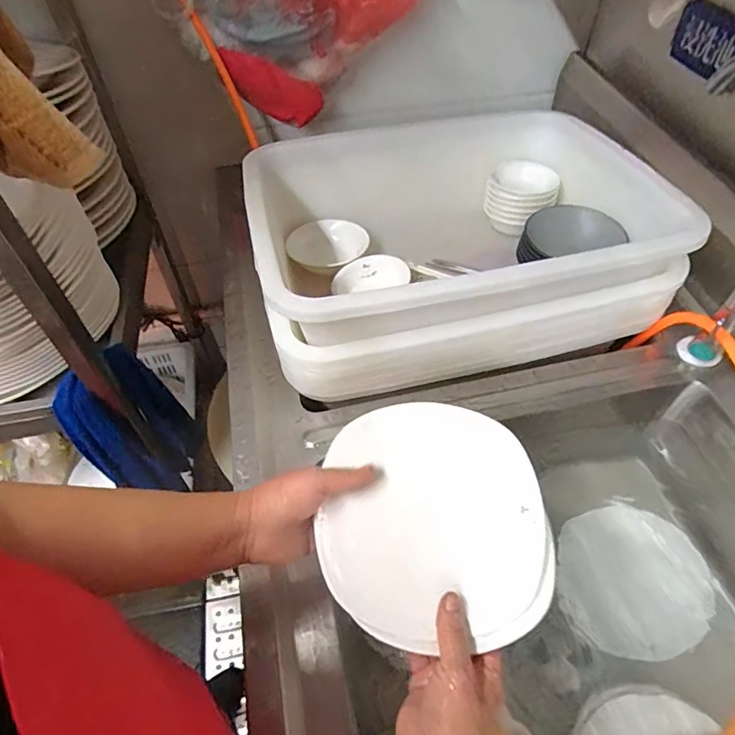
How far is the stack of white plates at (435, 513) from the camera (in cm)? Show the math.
Edges: (435, 402), (435, 655)
Actual size: about 22.0 cm
Apparent size = 655 - 402 = 253 px
Focal length: about 500 px
Depth = focal length * actual size / apparent size = 500 * 22.0 / 253 = 43.5 cm
